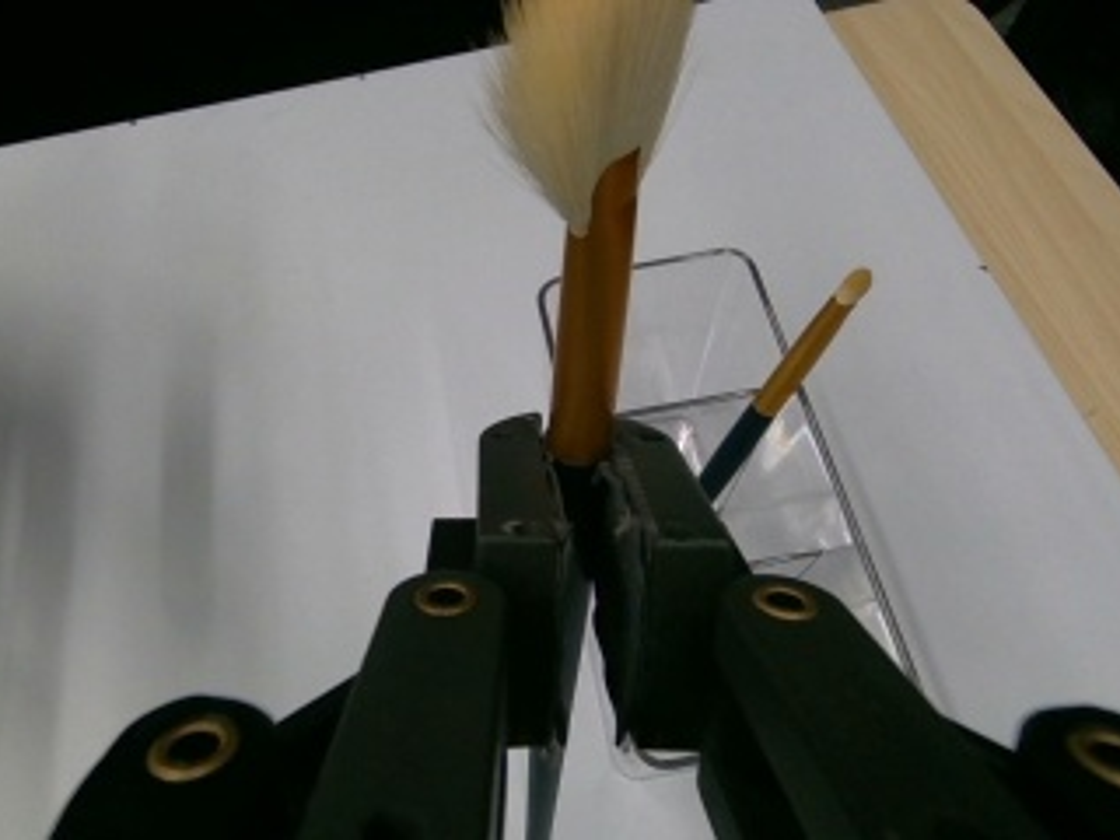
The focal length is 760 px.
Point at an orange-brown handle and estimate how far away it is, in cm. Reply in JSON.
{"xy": [593, 330], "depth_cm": 8.9}
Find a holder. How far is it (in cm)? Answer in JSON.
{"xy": [803, 526], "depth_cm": 20.3}
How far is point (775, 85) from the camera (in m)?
0.386
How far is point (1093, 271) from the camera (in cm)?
35.4
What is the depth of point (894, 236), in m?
0.341
